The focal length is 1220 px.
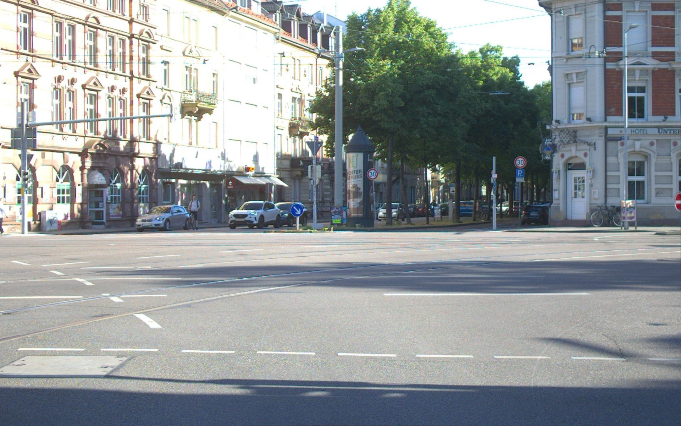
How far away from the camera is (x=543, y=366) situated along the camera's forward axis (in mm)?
10579

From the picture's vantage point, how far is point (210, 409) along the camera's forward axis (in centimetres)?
823

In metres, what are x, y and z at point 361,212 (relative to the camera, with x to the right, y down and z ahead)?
(1.25, 0.20, 65.23)

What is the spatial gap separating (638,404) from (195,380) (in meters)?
3.33

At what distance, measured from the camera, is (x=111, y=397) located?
8.51 m

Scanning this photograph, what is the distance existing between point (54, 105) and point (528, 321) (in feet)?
173

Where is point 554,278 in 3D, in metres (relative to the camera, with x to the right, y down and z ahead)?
(3.55, 1.14, 19.97)

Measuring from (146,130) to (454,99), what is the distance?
743 inches

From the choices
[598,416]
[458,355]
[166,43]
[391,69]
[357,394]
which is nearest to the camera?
[598,416]

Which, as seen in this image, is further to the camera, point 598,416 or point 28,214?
point 28,214

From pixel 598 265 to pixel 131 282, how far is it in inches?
368

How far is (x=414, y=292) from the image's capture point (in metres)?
17.5

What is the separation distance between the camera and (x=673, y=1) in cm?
5744

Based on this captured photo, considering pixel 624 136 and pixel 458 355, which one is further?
pixel 624 136

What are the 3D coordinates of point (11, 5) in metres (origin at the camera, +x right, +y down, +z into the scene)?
(-15.91, -9.79, 59.09)

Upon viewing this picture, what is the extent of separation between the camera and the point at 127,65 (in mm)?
71836

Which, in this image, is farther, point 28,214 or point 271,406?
point 28,214

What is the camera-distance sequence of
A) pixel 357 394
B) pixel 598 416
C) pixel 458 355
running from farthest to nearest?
pixel 458 355 > pixel 357 394 > pixel 598 416

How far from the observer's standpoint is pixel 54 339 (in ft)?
38.3

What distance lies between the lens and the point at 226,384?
9.11m

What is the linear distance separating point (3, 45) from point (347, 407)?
53.7 m

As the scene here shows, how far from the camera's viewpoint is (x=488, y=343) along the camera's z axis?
470 inches

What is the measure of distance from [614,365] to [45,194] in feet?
181
